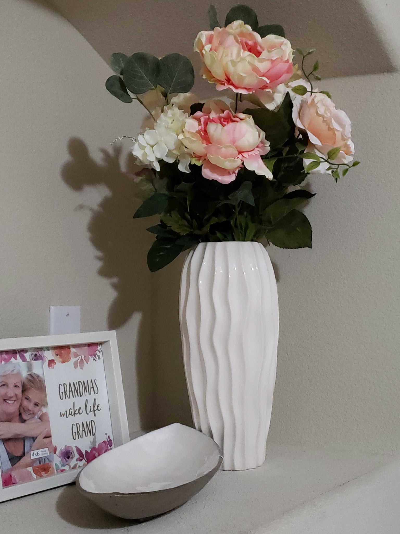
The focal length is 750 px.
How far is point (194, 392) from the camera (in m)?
1.017
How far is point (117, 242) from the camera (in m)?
1.208
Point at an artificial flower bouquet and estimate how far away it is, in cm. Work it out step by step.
Position in the image: (231, 138)
Edges: (218, 240), (246, 7)
Apparent size = sqrt((246 - 218)^2 + (240 - 7)^2) = 235 px
Real size ≈ 30.9 cm
Depth = focal length * real size / apparent size = 750 * 30.9 / 235 = 98.6 cm
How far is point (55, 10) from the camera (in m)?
1.143
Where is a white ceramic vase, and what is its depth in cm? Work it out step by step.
Position in the image: (230, 345)
Edges: (224, 243), (237, 469)
Apparent size = sqrt((237 - 224)^2 + (469 - 243)^2) = 226 px
Real size ≈ 30.1 cm
Depth = focal length * real size / apparent size = 750 * 30.1 / 226 = 99.9 cm
